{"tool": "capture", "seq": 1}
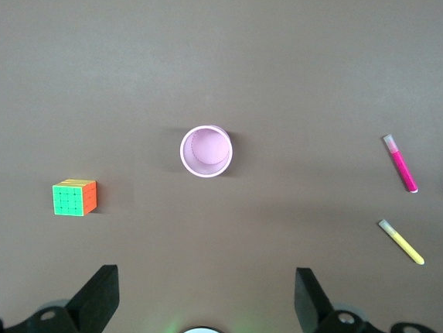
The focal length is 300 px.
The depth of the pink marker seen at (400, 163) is fifty-nine centimetres.
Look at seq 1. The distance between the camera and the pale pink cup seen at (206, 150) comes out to sixty centimetres.
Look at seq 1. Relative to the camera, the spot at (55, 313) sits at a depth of eleven centimetres.
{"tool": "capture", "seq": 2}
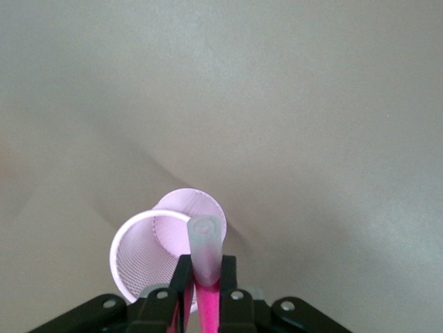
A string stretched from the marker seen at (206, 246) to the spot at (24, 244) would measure thirty-one centimetres.
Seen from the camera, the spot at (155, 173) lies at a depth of thirty-two centimetres.
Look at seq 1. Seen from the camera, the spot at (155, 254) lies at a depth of sixty-six centimetres.
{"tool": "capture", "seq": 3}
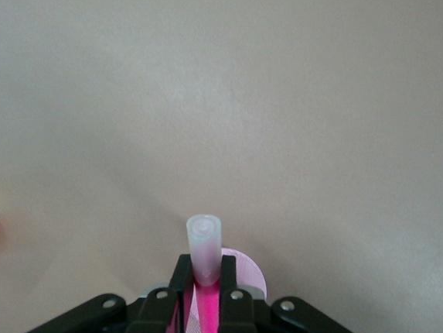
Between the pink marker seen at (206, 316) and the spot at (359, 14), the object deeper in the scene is the spot at (359, 14).
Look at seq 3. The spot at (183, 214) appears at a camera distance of thirty centimetres.
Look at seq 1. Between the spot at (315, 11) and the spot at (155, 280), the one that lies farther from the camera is the spot at (155, 280).
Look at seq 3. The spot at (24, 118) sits thirty-two centimetres from the camera.
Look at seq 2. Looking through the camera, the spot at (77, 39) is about thirty-one centimetres away.
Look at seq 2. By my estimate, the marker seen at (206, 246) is fourteen centimetres from the camera.
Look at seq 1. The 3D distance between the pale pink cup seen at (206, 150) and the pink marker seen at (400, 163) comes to thirty-nine centimetres.
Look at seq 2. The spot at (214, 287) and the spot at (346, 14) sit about twenty-seven centimetres from each other.
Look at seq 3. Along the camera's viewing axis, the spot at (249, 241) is twenty-nine centimetres out.
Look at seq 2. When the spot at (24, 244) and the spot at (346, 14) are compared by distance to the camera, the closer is the spot at (346, 14).
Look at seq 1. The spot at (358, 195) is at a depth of sixty-one centimetres.
